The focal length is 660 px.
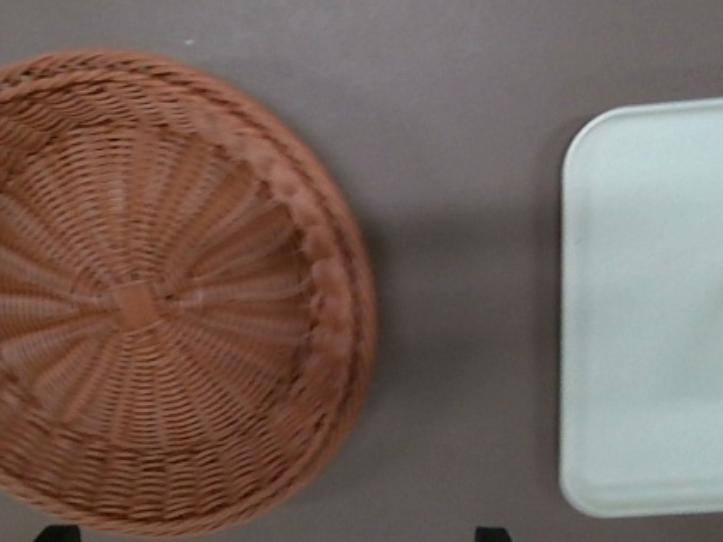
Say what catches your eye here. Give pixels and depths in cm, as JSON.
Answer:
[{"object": "woven basket", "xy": [122, 288], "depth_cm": 41.2}]

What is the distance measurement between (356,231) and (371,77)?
0.098 meters

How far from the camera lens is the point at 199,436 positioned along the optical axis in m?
0.437

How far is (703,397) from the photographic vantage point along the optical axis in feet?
1.422

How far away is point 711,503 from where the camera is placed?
0.448m

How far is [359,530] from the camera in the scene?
465 mm

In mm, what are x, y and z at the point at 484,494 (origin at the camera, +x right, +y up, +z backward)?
(86, -157, -456)

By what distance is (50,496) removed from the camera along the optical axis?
0.409m

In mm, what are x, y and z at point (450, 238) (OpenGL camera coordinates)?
(54, 19, -415)

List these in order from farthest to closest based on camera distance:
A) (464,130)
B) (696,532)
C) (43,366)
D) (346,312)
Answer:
(696,532) > (43,366) > (464,130) > (346,312)

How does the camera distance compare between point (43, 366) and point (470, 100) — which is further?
point (43, 366)

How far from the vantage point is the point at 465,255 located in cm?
41.7

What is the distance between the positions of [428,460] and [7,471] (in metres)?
0.276

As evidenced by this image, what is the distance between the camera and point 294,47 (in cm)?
39.1

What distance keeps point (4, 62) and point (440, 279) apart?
0.294m

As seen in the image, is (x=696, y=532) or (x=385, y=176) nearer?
(x=385, y=176)

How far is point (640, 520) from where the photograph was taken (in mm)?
457

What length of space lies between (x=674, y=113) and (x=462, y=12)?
13.5 cm
